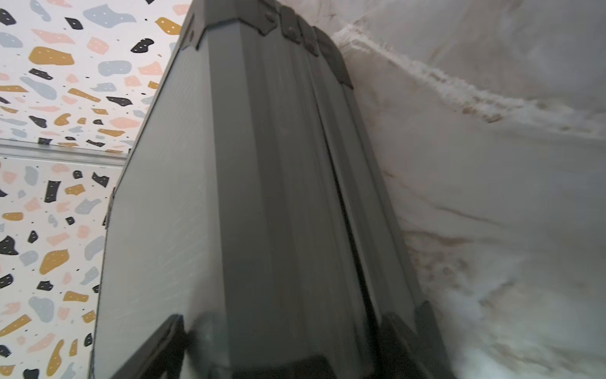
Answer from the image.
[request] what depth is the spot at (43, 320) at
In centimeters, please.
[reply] Around 57.5 cm.
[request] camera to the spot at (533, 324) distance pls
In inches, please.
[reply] Around 4.5 in.
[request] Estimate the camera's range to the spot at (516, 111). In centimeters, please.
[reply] Around 12.0 cm.
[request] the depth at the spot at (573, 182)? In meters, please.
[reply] Around 0.107 m.
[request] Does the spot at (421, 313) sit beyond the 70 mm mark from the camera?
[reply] Yep.
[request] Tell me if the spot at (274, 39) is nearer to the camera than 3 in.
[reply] Nope.
